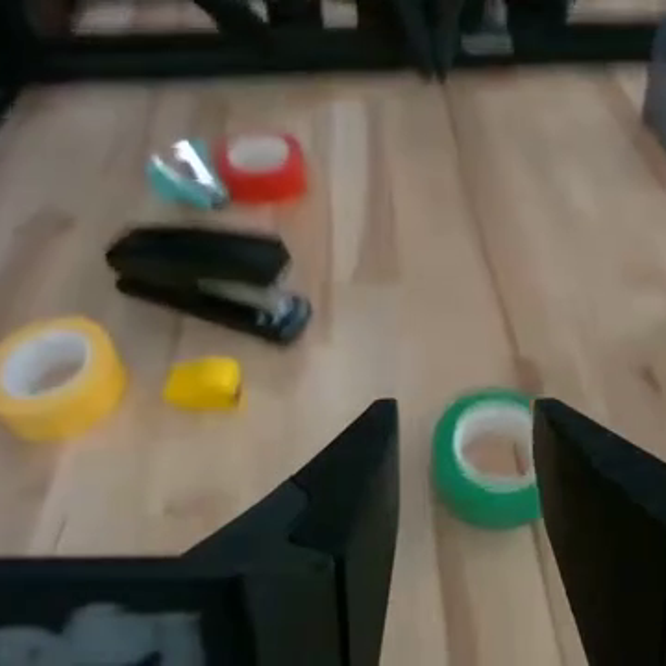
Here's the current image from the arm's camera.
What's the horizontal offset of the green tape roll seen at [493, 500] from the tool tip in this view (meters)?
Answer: 0.020 m to the right.
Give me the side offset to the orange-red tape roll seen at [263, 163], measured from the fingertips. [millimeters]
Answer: 125 mm to the left.
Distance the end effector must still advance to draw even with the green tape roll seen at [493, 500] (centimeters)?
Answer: 12.0 cm.
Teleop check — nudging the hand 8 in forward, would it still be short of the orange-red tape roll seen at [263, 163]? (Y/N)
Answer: Y.
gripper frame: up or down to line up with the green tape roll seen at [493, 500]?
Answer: Down.
